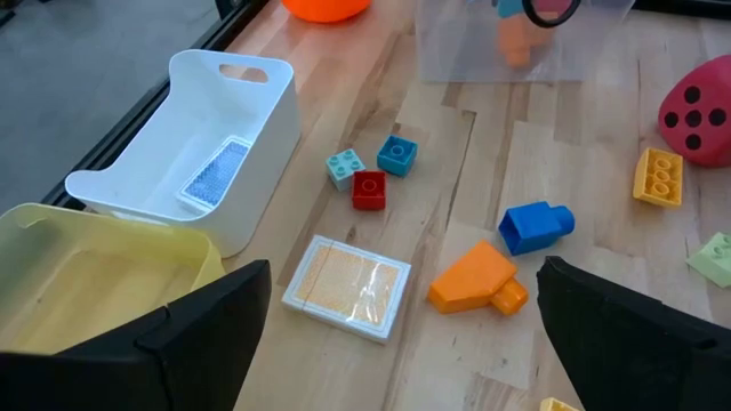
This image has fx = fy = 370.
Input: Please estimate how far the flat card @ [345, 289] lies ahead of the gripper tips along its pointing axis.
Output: 16.6 centimeters
